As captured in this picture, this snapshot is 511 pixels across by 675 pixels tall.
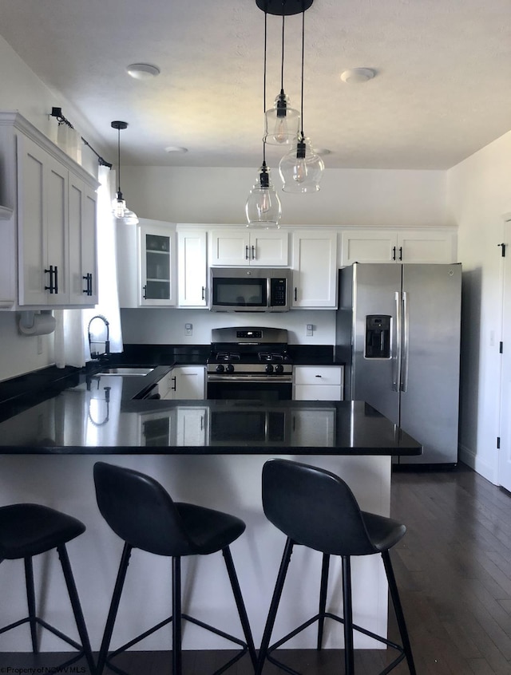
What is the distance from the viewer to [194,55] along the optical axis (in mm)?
2777

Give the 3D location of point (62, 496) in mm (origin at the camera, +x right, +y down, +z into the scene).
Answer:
(-780, 644, 2068)

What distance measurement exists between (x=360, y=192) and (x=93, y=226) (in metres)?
2.92

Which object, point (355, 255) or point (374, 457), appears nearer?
point (374, 457)

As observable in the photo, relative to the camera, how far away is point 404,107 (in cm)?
347

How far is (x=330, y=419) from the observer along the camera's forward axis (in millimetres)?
2227

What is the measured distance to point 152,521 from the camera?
1.62 metres

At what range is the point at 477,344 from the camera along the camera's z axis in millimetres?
4465

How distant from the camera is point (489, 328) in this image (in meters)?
4.27

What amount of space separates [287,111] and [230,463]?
1385 millimetres

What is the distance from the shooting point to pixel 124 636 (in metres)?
2.08

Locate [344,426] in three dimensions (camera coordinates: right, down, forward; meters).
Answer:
(0.37, 0.37, 2.11)

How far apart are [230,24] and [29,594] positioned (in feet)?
8.76

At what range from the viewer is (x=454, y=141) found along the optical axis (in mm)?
4203

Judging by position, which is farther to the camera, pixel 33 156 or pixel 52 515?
pixel 33 156

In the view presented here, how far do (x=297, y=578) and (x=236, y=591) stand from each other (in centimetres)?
37

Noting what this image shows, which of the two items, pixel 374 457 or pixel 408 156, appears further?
pixel 408 156

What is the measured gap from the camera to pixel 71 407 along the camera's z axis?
250 centimetres

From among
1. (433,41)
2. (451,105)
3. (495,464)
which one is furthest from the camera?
(495,464)

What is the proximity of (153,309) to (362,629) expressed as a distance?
3762 mm

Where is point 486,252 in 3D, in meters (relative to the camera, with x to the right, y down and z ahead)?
(1.94, -0.71, 4.29)

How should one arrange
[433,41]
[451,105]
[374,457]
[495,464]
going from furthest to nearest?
1. [495,464]
2. [451,105]
3. [433,41]
4. [374,457]

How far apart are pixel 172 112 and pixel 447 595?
3414 millimetres
